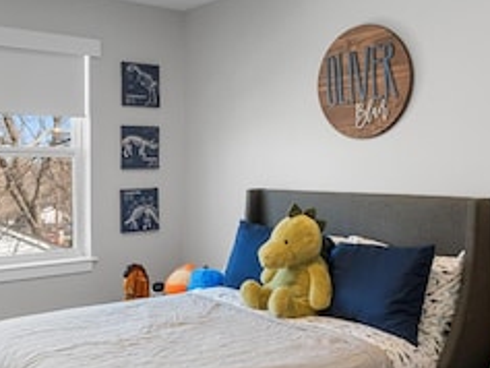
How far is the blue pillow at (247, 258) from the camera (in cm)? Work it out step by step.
Edge pixels: (253, 222), (237, 289)
Actual size: about 38.8 cm
Size in the image = sqrt((253 - 237)^2 + (289 - 222)^2) = 69 px
Focal length: about 610 px
Depth = focal length * actual size / size in the image = 610 * 38.8 / 69 = 343.0 cm
